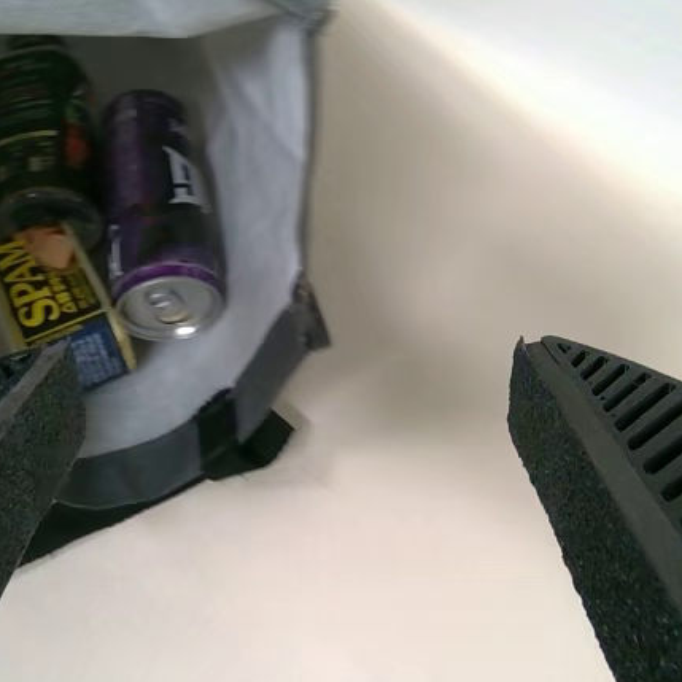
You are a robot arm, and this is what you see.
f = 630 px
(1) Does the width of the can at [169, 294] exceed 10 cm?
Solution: No
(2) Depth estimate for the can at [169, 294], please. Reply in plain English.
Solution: That's 31.6 cm.
